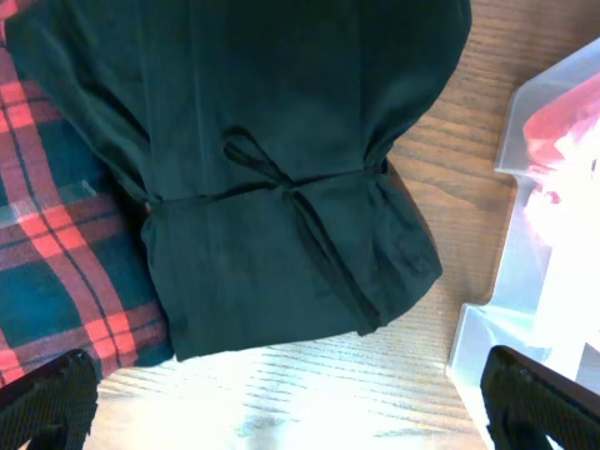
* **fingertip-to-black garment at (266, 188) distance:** 17 centimeters.
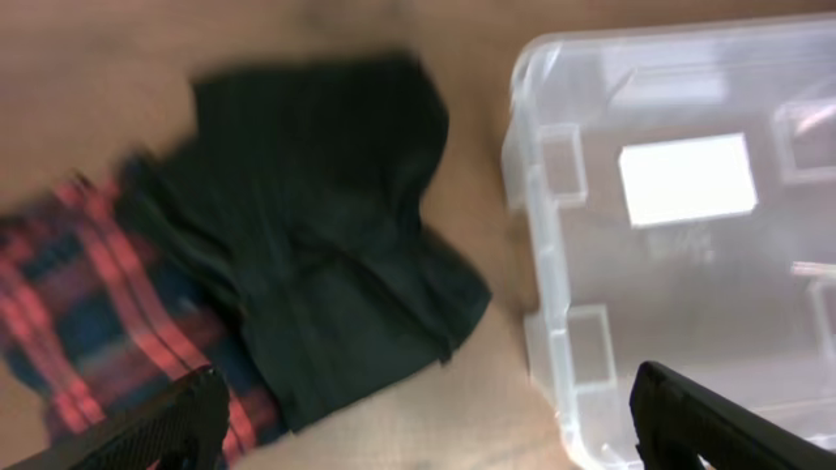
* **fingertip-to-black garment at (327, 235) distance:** 26 centimeters.
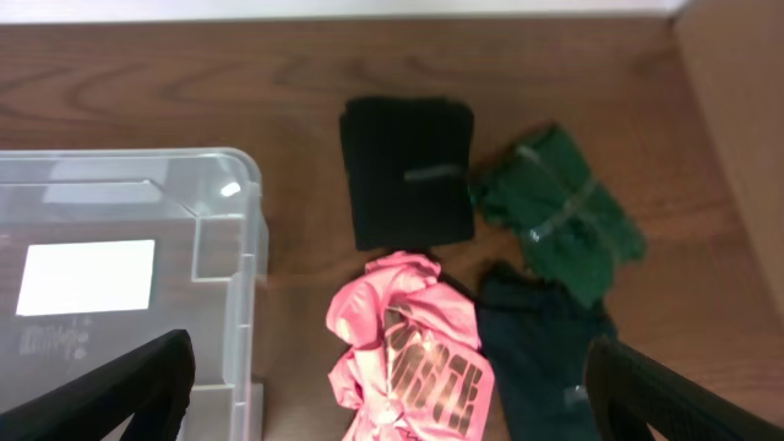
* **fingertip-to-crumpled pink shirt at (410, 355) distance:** 29 centimeters.
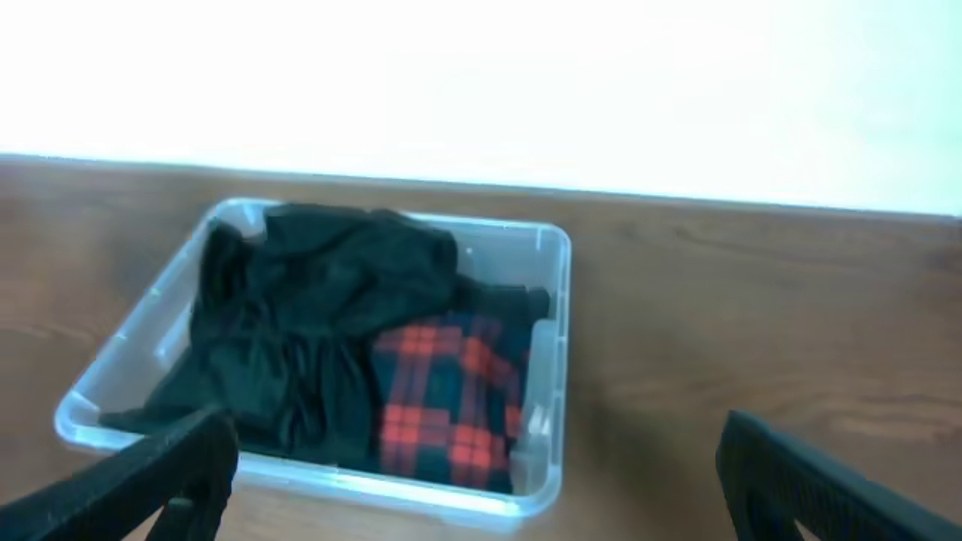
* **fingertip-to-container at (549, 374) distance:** 32 centimeters.
